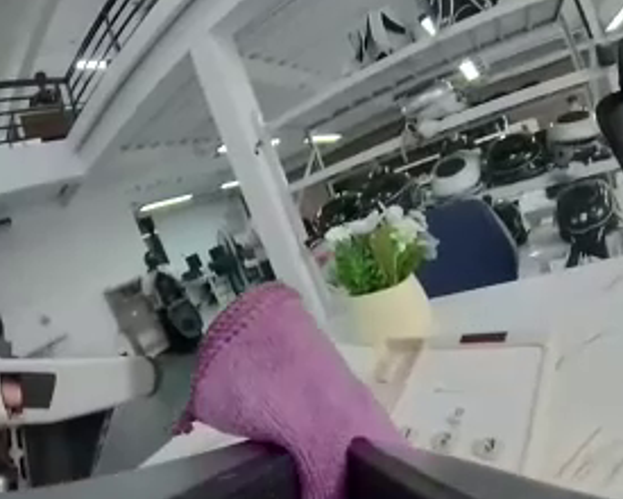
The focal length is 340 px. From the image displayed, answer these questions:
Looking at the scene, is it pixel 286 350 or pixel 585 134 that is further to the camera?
pixel 585 134

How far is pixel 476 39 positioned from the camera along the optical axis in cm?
162.8

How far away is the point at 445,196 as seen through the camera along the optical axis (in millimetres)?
1754

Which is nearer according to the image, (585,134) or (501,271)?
(501,271)

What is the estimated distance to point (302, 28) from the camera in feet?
9.40

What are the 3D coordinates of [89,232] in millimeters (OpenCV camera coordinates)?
(-3181, -270, 4477)

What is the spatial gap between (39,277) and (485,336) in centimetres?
513.8

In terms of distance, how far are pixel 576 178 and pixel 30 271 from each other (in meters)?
5.46

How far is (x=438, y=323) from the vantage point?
46.6 cm

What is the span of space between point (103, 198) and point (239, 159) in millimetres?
3605

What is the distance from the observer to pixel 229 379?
9.7 centimetres

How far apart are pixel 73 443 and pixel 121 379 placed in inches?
2.36

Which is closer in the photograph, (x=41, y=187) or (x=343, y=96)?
(x=343, y=96)

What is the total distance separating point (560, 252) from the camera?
1.54m

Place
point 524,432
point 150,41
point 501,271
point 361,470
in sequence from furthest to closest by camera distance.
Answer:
point 150,41
point 501,271
point 524,432
point 361,470

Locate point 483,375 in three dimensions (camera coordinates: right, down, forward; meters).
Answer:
(0.119, 0.087, 0.212)

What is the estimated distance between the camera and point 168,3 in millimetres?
2046

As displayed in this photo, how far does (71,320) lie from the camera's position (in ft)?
13.12

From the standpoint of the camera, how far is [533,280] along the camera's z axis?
17.92 inches

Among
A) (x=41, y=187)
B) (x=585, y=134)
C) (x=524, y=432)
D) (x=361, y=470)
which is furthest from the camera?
(x=41, y=187)

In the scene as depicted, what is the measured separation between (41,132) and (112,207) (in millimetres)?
1644

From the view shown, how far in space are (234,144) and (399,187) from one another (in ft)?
3.67

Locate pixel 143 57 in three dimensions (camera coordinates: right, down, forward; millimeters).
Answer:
(-1356, -1547, 2448)
